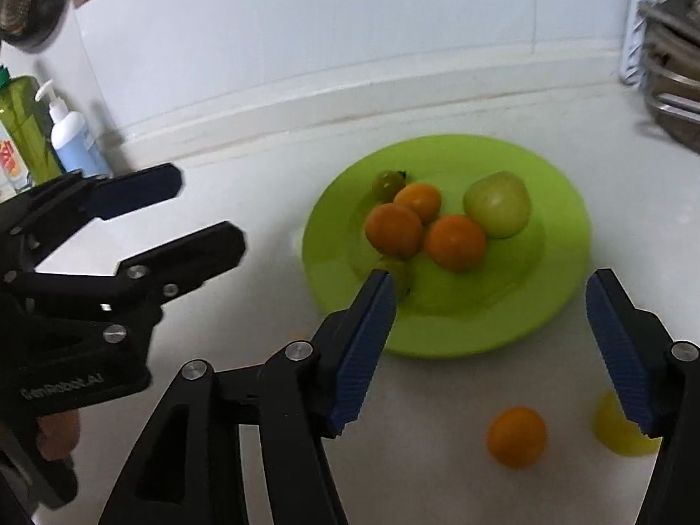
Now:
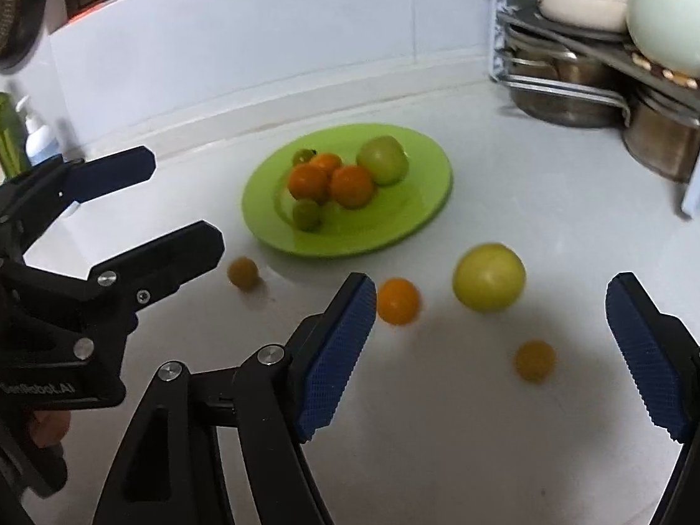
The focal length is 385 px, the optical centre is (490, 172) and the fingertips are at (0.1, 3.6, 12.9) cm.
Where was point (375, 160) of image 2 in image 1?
[490, 208]
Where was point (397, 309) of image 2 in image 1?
[515, 449]
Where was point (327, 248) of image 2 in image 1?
[421, 341]
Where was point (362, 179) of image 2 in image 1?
[472, 238]
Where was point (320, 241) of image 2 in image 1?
[410, 326]
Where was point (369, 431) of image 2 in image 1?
out of view
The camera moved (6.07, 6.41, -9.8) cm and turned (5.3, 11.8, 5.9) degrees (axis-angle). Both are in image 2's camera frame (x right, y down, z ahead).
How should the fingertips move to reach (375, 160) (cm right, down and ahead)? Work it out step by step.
Same point in image 1: (490, 208)
Lens distortion: small
With the camera's turn undone = (490, 208) rotated by (-5.3, -11.8, -5.9) degrees = (415, 250)
Parallax in y = 250 − 160 = 90 px
Pixels from centre = 250 − 172 = 78 px
Depth = (focal length × move down − pixels from centre × move ahead) ÷ parallax = (385 × 6.41 − 78 × (-9.8)) ÷ 90 = (2467.85 − (-764.4)) ÷ 90 = 3232.25 ÷ 90 = 35.9 cm
Right of the camera ≈ -11.1 cm
Down from the camera ≈ -1.1 cm
From the fingertips = (right, down, depth) − fingertips = (-11.1, -1.1, 35.9) − (0.1, 3.6, 12.9) = (-11.2, -4.7, 23.0) cm
Between the fingers? no
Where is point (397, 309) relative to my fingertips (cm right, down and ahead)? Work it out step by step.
Same point in image 1: (515, 449)
Lens distortion: too large to triangulate
Depth by eye ≈ 24.4 cm
Right of the camera ≈ -6.3 cm
Down from the camera ≈ 9.3 cm
From the fingertips = (right, down, depth) − fingertips = (-6.3, 9.3, 24.4) − (0.1, 3.6, 12.9) = (-6.4, 5.7, 11.5) cm
Between the fingers? no
